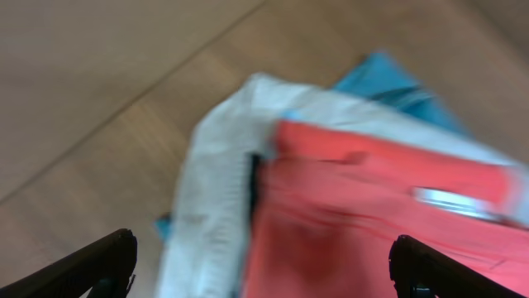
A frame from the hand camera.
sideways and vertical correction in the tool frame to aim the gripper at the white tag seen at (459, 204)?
Right 5.5 in, down 1.8 in
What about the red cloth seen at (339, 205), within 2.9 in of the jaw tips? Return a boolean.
False
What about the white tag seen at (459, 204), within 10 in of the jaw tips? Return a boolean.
True
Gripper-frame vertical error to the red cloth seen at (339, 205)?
Down 1.6 in
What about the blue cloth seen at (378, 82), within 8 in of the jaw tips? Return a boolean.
False
